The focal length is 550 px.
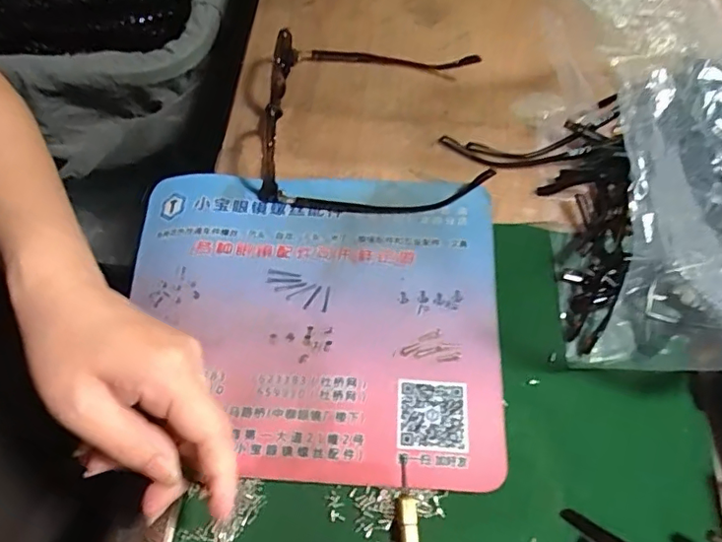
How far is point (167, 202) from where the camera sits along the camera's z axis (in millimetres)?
381

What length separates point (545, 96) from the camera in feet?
1.368

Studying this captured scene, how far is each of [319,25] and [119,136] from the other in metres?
0.345

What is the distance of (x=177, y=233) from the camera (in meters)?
0.368

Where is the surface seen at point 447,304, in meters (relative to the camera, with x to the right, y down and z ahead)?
(0.054, 0.021, 0.343)

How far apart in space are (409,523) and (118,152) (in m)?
0.587

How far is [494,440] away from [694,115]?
0.633 ft

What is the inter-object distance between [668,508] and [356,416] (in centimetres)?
17.3

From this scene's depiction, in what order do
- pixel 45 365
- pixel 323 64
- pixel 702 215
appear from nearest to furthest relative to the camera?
pixel 45 365
pixel 702 215
pixel 323 64

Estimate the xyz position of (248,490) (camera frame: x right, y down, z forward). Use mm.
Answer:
(-60, 117, 293)

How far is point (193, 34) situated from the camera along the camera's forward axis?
613 millimetres

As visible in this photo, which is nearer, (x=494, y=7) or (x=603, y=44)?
(x=603, y=44)

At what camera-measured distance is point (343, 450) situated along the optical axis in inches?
11.88

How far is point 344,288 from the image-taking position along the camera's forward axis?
347mm

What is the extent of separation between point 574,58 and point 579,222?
12.6 centimetres

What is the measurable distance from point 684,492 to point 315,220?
267mm

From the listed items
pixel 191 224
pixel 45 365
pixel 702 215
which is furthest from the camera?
pixel 191 224

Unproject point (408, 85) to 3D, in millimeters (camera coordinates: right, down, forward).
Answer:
(37, -147, 433)

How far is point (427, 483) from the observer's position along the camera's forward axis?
0.293 m

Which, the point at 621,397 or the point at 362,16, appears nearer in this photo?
the point at 621,397

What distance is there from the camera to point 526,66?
0.430 meters

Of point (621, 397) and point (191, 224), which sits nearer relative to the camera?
point (621, 397)

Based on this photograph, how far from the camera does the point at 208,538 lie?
283mm
